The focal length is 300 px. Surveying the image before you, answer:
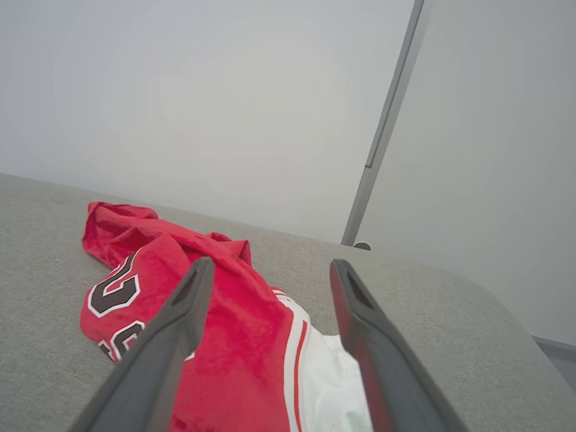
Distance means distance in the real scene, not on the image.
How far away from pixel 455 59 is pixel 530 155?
0.240 metres

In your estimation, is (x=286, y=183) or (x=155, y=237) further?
(x=286, y=183)

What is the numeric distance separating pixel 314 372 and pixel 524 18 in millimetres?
649

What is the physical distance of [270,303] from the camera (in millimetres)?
231

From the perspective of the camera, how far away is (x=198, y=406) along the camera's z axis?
0.160 m

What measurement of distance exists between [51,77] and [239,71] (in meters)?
0.420

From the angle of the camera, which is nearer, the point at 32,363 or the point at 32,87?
the point at 32,363

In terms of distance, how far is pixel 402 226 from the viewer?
2.247ft

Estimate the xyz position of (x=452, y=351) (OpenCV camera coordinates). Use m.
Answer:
(0.169, 0.140, 0.311)

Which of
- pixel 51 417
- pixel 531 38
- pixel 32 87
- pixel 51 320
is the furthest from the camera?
pixel 32 87

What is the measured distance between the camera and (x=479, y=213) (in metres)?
0.650

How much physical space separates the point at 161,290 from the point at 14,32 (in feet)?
2.398

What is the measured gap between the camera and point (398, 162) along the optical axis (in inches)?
24.70

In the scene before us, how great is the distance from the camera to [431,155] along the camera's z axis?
614mm

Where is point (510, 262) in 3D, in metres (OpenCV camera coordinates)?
(0.502, 0.105, 0.688)

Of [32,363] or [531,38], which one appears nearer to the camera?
[32,363]

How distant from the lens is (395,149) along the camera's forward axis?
618 millimetres

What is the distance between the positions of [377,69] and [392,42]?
4.8 cm

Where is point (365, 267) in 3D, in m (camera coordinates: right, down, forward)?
(0.108, 0.073, 0.420)

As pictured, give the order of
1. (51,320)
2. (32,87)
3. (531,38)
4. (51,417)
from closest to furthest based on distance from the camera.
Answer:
(51,417), (51,320), (531,38), (32,87)

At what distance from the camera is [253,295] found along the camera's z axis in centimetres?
23.5

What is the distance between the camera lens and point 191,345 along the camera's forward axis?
0.279 ft

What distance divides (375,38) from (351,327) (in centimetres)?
57.3
